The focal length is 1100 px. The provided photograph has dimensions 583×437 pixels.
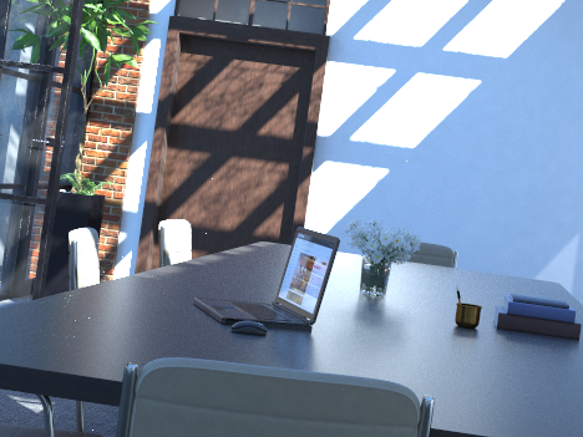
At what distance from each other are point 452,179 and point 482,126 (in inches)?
20.5

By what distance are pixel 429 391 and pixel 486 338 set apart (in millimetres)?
1105

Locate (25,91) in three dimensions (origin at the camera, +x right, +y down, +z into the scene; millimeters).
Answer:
(-1669, -805, 7102)

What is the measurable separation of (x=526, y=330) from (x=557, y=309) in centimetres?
13

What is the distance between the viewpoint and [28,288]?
7.13 meters

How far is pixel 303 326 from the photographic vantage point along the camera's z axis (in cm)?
325

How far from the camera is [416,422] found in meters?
2.00

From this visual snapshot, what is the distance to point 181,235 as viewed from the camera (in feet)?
19.6

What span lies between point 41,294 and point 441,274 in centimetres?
264

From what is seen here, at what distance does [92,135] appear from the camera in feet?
31.8

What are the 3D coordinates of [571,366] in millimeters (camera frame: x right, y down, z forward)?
(818, 435, 3194)

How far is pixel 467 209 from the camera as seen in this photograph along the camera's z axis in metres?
9.28

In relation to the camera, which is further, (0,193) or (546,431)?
(0,193)

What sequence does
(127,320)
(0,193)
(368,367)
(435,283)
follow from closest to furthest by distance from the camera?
1. (368,367)
2. (127,320)
3. (435,283)
4. (0,193)

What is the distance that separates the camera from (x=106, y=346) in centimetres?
262

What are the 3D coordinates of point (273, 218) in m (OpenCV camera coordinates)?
(-0.15, 0.00, 9.59)

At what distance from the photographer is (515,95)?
9.19 m

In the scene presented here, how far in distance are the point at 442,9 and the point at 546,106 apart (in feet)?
3.96

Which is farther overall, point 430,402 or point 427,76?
point 427,76

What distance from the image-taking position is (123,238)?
9736mm

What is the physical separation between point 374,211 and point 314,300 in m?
6.14

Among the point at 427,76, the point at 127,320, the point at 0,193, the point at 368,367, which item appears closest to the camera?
the point at 368,367

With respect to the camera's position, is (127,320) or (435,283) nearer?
(127,320)
